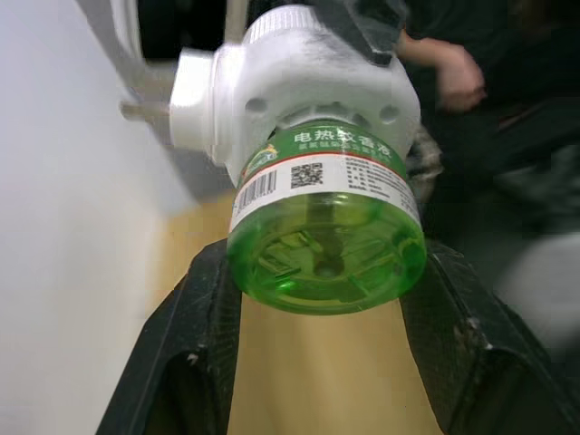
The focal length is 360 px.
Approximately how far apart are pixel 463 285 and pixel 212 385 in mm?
49

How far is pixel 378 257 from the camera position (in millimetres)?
71

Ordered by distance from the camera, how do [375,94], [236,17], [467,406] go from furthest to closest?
[236,17]
[375,94]
[467,406]

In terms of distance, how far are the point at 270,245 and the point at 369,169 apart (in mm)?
26

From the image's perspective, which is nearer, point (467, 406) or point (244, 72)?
point (467, 406)

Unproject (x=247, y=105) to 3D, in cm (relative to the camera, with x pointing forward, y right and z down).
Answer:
(8.7, -1.0, -2.7)

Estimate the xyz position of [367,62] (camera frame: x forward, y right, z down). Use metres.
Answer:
(0.084, 0.018, -0.036)

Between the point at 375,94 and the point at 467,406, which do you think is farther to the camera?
the point at 375,94

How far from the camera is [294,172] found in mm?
73

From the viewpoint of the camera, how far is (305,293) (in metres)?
0.080

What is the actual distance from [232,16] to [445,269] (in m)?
0.121

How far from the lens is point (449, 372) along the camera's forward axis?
0.066 metres

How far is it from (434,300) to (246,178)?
50 millimetres

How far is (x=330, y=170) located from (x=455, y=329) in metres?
0.037

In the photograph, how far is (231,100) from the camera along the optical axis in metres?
0.088

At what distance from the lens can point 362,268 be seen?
0.243ft

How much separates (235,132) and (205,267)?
36 mm

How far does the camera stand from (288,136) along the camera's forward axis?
3.30 inches

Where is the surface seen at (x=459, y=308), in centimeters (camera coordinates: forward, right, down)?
(6.3, 3.0, 1.7)

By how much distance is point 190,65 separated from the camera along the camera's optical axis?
0.310 feet

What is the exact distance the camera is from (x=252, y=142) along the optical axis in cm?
9.3

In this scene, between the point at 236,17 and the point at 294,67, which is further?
the point at 236,17

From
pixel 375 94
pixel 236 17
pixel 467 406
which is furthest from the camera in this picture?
pixel 236 17
